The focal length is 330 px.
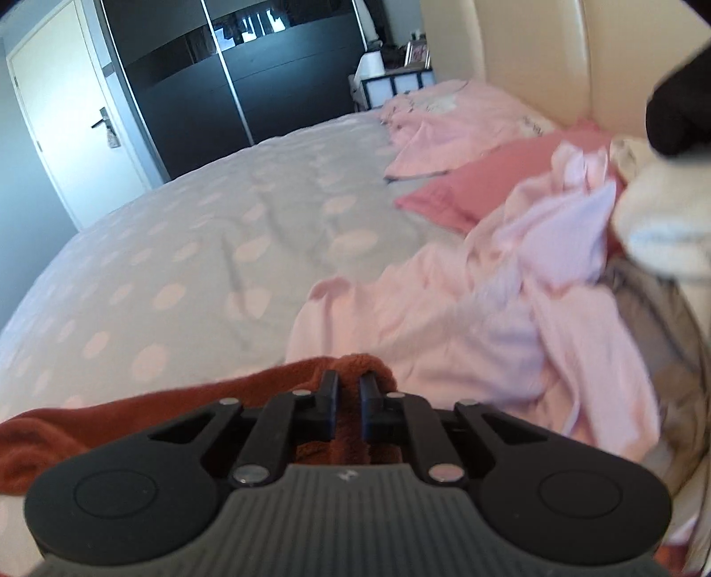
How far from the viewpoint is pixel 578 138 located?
403 millimetres

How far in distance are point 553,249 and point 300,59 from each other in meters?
2.138

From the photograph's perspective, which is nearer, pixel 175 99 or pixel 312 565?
pixel 312 565

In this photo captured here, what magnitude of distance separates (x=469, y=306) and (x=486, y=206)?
25.4 cm

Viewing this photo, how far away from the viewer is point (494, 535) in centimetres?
3.8

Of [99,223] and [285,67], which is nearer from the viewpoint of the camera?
[99,223]

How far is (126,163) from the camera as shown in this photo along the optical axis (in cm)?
182.8

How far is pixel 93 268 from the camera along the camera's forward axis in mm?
754

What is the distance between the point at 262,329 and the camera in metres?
0.393

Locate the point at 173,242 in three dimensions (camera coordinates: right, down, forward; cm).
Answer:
(-41.4, -13.0, 68.4)

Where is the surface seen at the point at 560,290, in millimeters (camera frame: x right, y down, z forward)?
(155, -6, 213)

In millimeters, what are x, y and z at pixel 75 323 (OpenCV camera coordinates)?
(-616, 56, 549)

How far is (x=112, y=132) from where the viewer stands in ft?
5.410

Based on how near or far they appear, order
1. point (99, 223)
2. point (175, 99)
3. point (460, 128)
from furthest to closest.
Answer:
point (175, 99) → point (99, 223) → point (460, 128)

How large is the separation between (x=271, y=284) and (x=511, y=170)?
1.279ft

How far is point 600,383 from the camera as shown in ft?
0.517

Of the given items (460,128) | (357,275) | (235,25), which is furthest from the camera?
(235,25)

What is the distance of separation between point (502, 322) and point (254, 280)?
14.38 inches

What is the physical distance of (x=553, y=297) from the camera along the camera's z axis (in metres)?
0.204

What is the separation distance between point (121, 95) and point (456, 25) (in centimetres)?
208.4

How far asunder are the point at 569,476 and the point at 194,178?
133.2cm

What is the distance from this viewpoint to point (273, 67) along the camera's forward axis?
1.695m

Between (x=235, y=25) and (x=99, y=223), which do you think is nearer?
(x=99, y=223)
